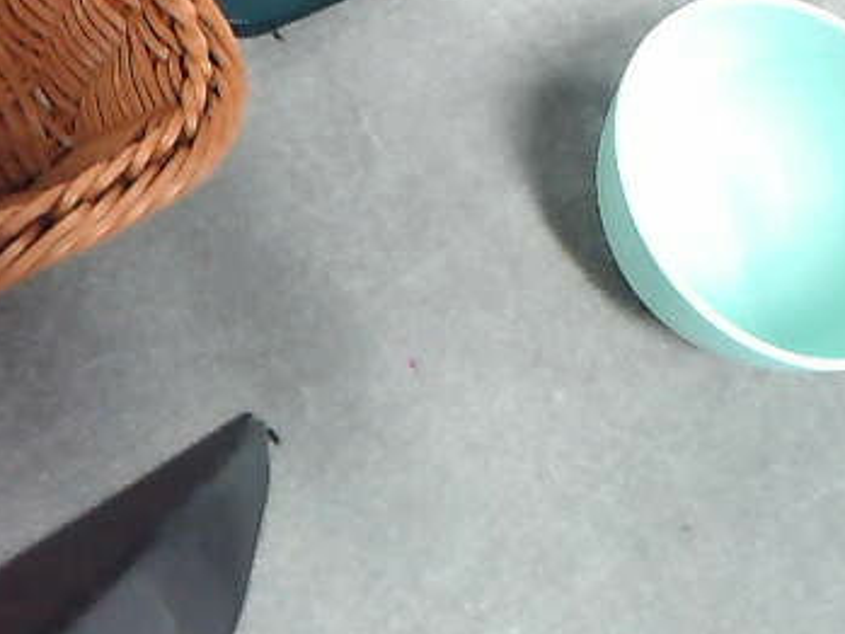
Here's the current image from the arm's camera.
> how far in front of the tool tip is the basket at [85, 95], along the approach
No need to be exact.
Close to 0.17 m.
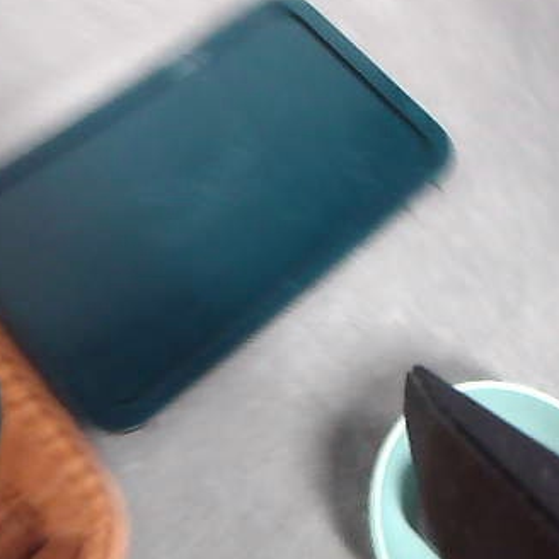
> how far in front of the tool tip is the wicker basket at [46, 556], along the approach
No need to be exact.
Close to 0.15 m.
